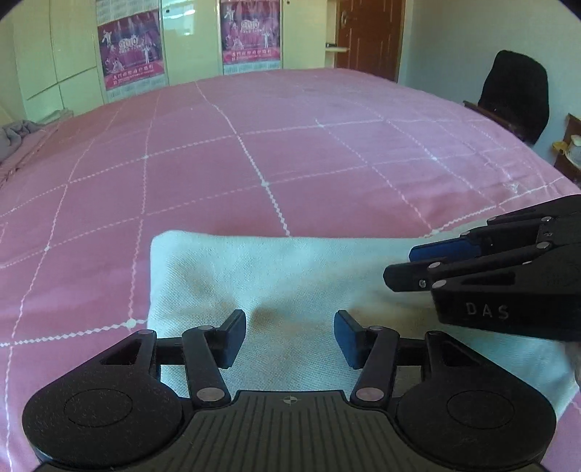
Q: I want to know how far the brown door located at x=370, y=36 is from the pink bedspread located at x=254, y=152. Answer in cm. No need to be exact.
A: 266 cm
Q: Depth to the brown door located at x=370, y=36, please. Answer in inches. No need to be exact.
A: 77 in
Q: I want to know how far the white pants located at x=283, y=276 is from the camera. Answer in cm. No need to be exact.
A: 18 cm
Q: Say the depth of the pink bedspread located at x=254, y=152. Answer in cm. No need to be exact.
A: 36 cm
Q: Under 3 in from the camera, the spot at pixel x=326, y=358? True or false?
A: False
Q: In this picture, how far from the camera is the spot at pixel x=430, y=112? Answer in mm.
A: 564 mm
